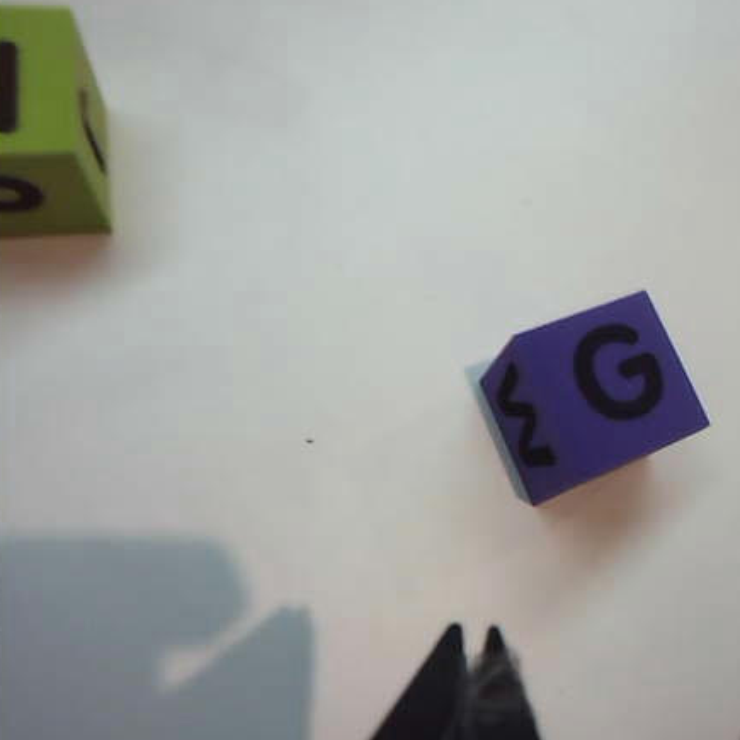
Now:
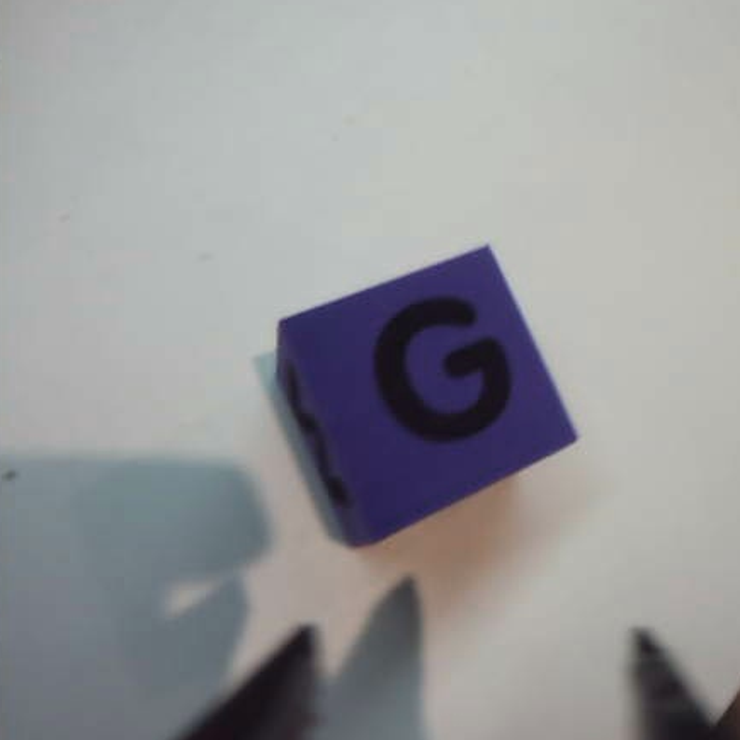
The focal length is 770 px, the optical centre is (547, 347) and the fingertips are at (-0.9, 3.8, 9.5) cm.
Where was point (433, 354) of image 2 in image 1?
[611, 362]
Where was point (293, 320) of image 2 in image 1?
[524, 335]
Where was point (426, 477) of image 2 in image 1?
[608, 443]
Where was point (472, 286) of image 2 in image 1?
[635, 317]
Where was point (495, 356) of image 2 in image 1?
[652, 365]
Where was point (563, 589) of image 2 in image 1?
[684, 550]
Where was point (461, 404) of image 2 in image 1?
[630, 396]
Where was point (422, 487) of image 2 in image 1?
[606, 450]
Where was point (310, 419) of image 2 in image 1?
[517, 406]
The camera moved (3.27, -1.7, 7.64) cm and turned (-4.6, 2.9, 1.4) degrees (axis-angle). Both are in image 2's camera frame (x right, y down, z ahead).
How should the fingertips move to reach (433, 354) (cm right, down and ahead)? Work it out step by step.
In image 1: (611, 362)
Lens distortion: small
Without the rotation = (611, 362) rotated by (4.6, -2.9, -1.4) degrees = (572, 299)
Shift in x = 572 - 433 = 139 px
Pixels from centre = 572 - 547 = 25 px
Depth = (focal length × move right - pixels from centre × move ahead) / shift = (770 × 3.27 - 25 × 7.64) / 139 = (2517.9 - 191) / 139 = 2326.9 / 139 = 16.7 cm
Right of the camera = (x - centre x) × depth / focal length = (433 - 547) × 16.7 / 770 = -2.5 cm
Down from the camera = (y - centre y) × depth / focal length = (354 - 347) × 16.7 / 770 = 0.2 cm
From the fingertips = (right, down, depth) - fingertips = (-2.5, 0.2, 16.7) - (-0.9, 3.8, 9.5) = (-1.6, -3.6, 7.2) cm
Would the fingertips close on that exact spot? no
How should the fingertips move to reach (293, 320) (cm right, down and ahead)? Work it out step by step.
In image 1: (524, 335)
Lens distortion: small
Without the rotation = (524, 335) rotated by (4.6, -2.9, -1.4) degrees = (484, 274)
Shift in x = 484 - 293 = 191 px
Pixels from centre = 484 - 547 = -63 px
Depth = (focal length × move right - pixels from centre × move ahead) / shift = (770 × 3.27 - (-63) × 7.64) / 191 = (2517.9 - (-481.32)) / 191 = 2999.22 / 191 = 15.7 cm
Right of the camera = (x - centre x) × depth / focal length = (293 - 547) × 15.7 / 770 = -5.2 cm
Down from the camera = (y - centre y) × depth / focal length = (320 - 347) × 15.7 / 770 = -0.6 cm
From the fingertips = (right, down, depth) - fingertips = (-5.2, -0.6, 15.7) - (-0.9, 3.8, 9.5) = (-4.3, -4.4, 6.2) cm
Would the fingertips close on that exact spot? no
